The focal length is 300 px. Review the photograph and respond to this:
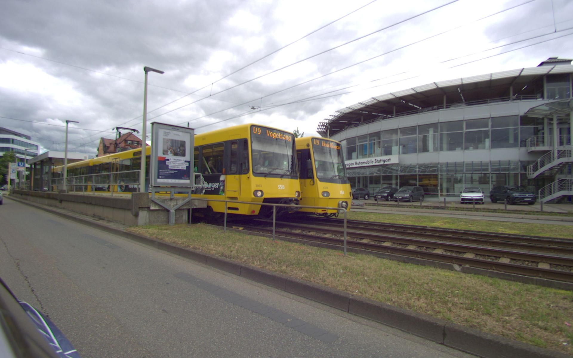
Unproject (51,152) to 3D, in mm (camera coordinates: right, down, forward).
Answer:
(-15643, -1676, 20211)

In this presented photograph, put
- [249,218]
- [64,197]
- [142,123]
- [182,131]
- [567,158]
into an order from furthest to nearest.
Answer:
[567,158] > [64,197] > [249,218] > [182,131] > [142,123]

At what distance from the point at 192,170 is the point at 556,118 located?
113ft

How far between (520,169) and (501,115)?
217 inches

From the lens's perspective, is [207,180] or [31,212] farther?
[31,212]

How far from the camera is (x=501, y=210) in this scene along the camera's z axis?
21811mm

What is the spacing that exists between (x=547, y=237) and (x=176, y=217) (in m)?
11.6

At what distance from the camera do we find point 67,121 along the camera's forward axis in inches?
682

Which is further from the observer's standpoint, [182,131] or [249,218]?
[249,218]

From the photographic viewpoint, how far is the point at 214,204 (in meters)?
10.7

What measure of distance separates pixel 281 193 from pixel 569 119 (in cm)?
3156

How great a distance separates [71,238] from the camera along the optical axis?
8.18 metres

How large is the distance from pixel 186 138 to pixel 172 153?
72 centimetres

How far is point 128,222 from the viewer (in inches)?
381

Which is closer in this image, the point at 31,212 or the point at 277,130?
the point at 277,130

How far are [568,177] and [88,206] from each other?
120ft

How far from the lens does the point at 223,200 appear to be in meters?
8.86

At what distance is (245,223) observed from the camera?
12.5 metres

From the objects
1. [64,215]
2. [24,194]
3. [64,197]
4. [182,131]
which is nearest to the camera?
[182,131]

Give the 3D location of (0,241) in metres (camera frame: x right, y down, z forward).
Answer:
(-7.59, 1.65, 8.02)

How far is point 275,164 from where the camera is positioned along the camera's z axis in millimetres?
12137

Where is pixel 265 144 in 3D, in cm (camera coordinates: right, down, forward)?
(-61, -117, 1073)

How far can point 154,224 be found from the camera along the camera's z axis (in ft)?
31.3
